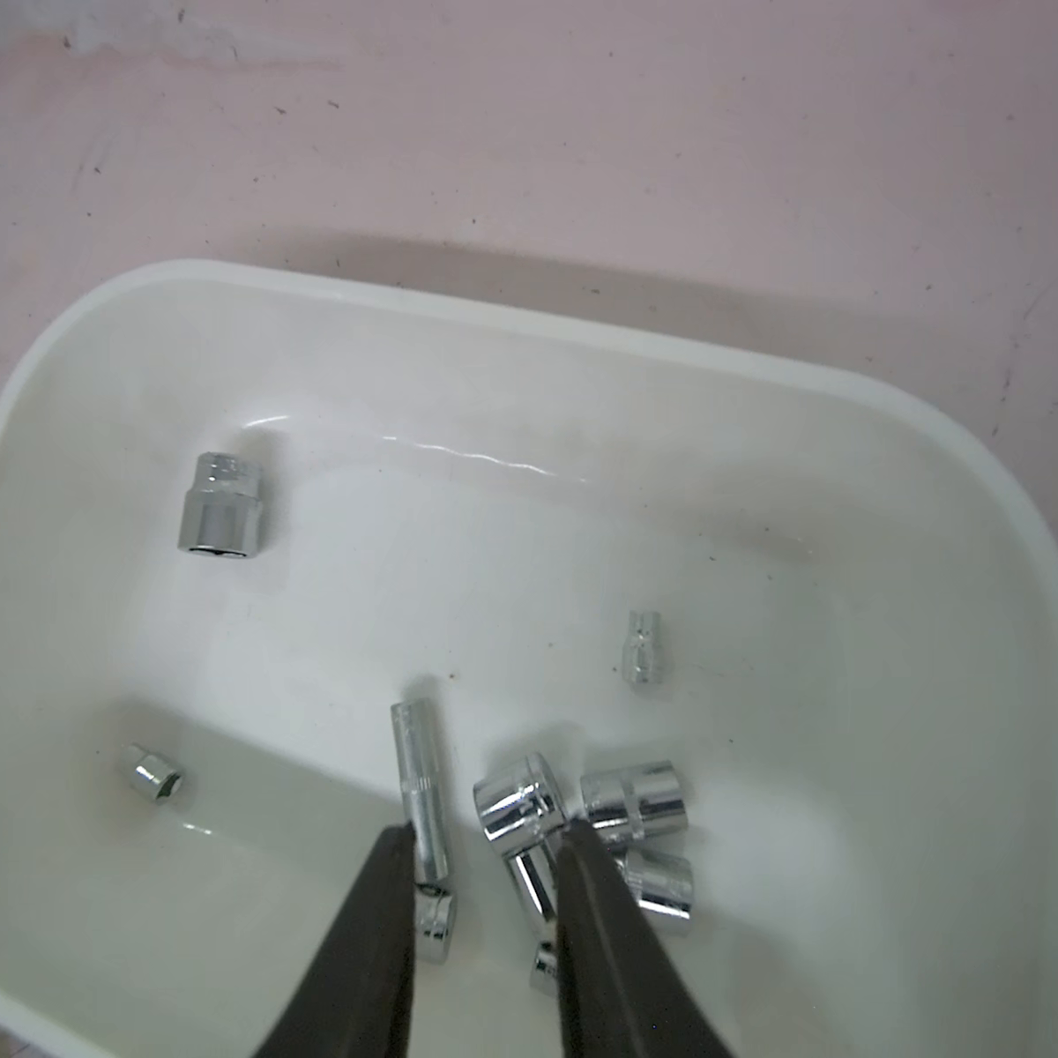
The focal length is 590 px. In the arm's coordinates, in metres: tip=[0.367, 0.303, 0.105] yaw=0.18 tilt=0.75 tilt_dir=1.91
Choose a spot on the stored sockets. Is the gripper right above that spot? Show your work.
Stored sockets: at (635, 797)
Where the gripper would land: (520, 787)
Error right in the picture: about 0.031 m
Error up in the picture: about -0.002 m
Picture right, in the arm's axes = (cos(yaw), sin(yaw)) = (cos(0.18), sin(0.18)) = (0.984, 0.179)
Picture up, in the arm's axes = (-sin(yaw), cos(yaw)) = (-0.179, 0.984)
Move = error right * picture right + error up * picture up = 0.031 * (0.984, 0.179) + (-0.002) * (-0.179, 0.984) = (0.031, 0.004) m
Goal = tip + move = (0.367, 0.303) + (0.031, 0.004) = (0.398, 0.307) m
Distance to move = sqrt(0.031^2 + 0.004^2) = 0.031 m
Lined up (within 0.02 m)? 0.031 >= 0.02, so no
